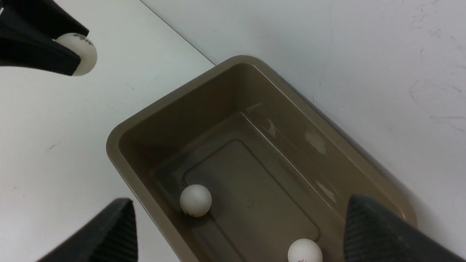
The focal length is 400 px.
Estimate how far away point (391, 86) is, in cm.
39.9
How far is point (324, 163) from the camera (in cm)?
50.9
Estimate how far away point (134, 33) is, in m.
0.680
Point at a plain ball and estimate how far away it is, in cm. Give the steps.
Pixel: (195, 195)
Edge pixels: (196, 184), (196, 217)
Apparent size = 217 - 184 = 33 px
Actual size ≈ 3.9 cm
Depth = focal length · actual size / apparent size = 400 · 3.9 / 33 = 47.3 cm
